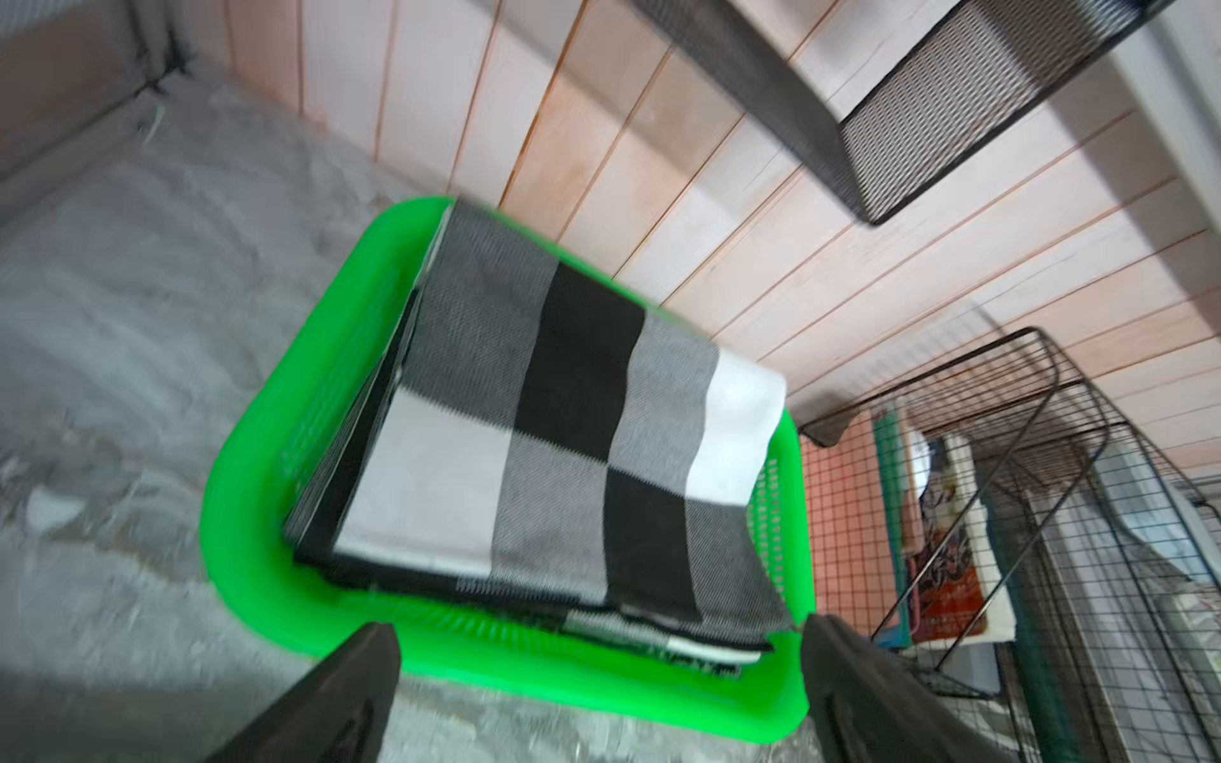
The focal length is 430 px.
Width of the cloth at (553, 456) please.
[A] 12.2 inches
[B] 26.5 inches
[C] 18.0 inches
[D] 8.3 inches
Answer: D
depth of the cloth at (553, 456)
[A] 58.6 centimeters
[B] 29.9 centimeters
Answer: B
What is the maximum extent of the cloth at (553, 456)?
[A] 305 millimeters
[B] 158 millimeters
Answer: A
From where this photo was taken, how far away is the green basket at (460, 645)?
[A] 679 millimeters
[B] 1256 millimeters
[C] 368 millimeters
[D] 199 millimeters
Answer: D
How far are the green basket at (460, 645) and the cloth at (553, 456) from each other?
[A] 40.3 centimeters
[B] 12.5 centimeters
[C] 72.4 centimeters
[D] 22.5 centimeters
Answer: B
